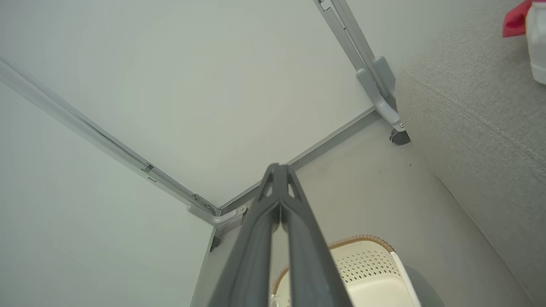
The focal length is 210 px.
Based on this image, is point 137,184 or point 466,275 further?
point 137,184

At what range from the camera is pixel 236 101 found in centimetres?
80.9

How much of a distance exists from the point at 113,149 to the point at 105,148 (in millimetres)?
38

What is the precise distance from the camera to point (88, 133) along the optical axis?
2.606 ft

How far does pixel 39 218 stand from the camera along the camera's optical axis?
1.812ft

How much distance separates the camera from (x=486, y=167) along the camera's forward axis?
22.2cm

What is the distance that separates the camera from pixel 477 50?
262mm

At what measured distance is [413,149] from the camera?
64.2cm

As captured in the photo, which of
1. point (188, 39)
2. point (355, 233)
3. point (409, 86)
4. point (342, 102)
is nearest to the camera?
point (409, 86)

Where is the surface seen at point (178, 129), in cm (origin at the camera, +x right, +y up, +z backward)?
(-39.6, 10.0, -88.1)

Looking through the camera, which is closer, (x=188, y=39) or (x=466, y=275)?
(x=466, y=275)

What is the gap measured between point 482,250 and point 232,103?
0.809 metres

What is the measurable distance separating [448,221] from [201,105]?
84.3 centimetres

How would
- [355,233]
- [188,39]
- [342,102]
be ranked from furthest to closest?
[342,102], [188,39], [355,233]

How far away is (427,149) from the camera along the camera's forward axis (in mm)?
371

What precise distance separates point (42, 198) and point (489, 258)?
1112 mm

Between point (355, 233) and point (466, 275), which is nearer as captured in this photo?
point (466, 275)

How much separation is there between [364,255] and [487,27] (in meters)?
0.443

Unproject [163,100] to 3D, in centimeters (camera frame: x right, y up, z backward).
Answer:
(-42.6, 20.8, -81.0)

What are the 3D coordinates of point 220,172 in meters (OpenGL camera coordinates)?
(-0.248, -0.090, -1.003)

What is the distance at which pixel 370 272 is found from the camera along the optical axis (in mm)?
470

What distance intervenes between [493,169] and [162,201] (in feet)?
3.252

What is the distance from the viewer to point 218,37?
689 millimetres
